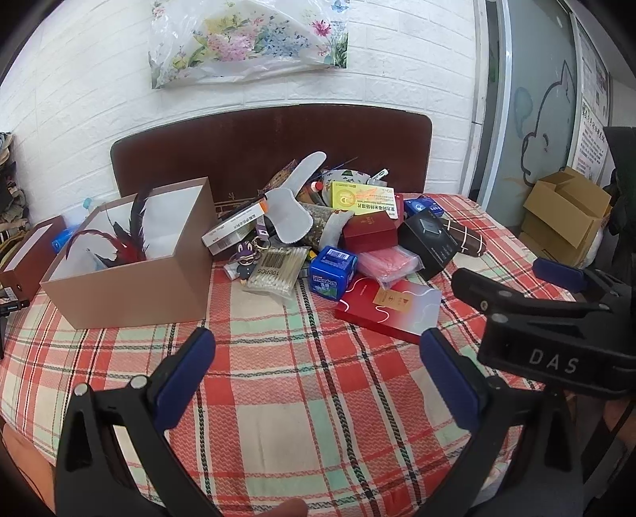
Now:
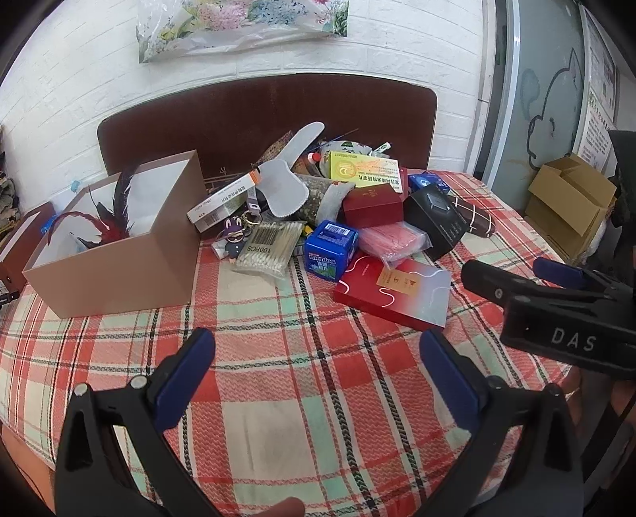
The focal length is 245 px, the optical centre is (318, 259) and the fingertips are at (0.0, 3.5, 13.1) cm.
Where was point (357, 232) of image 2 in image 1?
[356, 257]
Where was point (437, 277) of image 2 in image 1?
[429, 295]
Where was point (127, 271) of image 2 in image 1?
[149, 289]
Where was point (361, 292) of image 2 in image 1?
[360, 310]
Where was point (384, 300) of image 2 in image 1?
[379, 316]
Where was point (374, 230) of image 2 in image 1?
[371, 254]
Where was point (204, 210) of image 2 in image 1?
[217, 236]
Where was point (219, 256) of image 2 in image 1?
[231, 277]
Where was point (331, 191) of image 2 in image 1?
[332, 220]
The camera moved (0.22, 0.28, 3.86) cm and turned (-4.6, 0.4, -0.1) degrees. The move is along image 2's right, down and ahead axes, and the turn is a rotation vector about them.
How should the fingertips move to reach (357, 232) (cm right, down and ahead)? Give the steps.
Same point in image 1: (356, 257)
Lens distortion: small
With the camera's turn undone = (356, 257) rotated by (4.6, -0.4, 0.1) degrees = (354, 237)
Disparity in y = 237 - 232 = 5 px, too small to triangulate
Depth by eye: about 31.0 cm
Right of the camera: about 5.1 cm
Down from the camera: about -3.4 cm
From the fingertips = (right, down, depth) - fingertips = (5.1, -3.4, 31.0) - (0.0, 3.5, 13.1) = (5.1, -6.9, 17.9) cm
Between the fingers? no
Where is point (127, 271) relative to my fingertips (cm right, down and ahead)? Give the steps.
Same point in image 1: (149, 289)
Lens distortion: too large to triangulate
Depth by eye: about 21.6 cm
Right of the camera: about -21.7 cm
Down from the camera: about 1.4 cm
From the fingertips = (right, down, depth) - fingertips = (-21.7, 1.4, 21.6) - (0.0, 3.5, 13.1) = (-21.7, -2.1, 8.5) cm
Between the fingers? no
